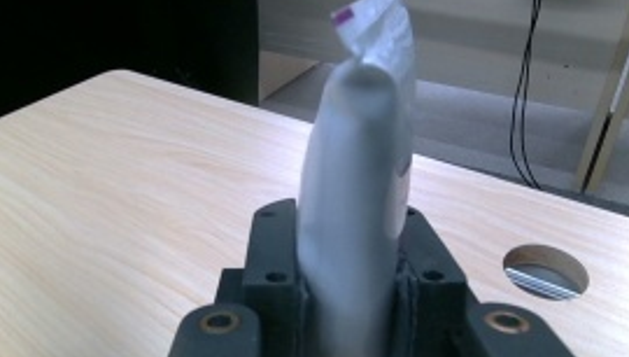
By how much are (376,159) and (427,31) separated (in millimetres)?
1544

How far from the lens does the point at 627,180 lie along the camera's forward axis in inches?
60.83

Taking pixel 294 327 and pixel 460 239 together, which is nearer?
pixel 294 327

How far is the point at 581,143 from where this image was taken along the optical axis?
1.530 meters

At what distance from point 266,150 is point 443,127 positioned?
4.728ft

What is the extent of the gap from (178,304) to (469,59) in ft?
4.477

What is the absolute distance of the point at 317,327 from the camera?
3.22 inches

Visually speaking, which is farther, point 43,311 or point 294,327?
point 43,311

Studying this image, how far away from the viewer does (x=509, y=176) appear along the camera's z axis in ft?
5.320

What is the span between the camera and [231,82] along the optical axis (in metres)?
1.507

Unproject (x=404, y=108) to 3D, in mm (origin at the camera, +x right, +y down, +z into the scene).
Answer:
(13, -10, 73)

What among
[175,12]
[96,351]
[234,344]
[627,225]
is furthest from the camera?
[175,12]

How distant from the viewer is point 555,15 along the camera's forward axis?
1322mm

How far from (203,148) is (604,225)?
0.334m

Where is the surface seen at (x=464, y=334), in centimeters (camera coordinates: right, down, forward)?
(2.2, 2.3, 7.3)

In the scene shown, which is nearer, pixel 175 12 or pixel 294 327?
pixel 294 327

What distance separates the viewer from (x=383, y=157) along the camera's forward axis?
2.89 inches

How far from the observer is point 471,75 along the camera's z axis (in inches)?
59.91

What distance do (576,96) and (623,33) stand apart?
189 millimetres

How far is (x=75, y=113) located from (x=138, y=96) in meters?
0.071

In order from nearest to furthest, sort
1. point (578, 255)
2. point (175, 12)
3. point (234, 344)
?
point (234, 344) < point (578, 255) < point (175, 12)

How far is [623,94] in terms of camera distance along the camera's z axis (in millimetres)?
1323

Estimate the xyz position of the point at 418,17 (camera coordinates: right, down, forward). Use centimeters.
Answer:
(29.9, -46.4, 151.6)
